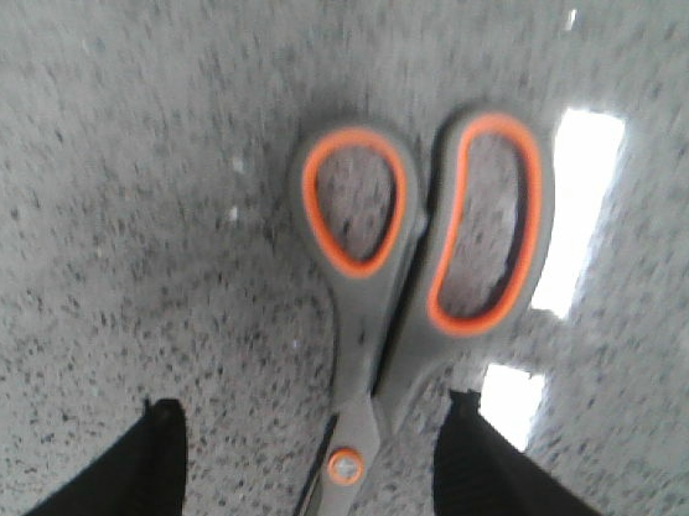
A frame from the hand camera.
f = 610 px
**Question:** Need depth of the scissors from the camera. Reply in plain English.
**Answer:** Estimated at 7.4 in.

**Question:** How far left/right must the TCP travel to sit in line with the scissors? Reply in plain English.
**Answer:** Roughly 1.1 in right for the scissors.

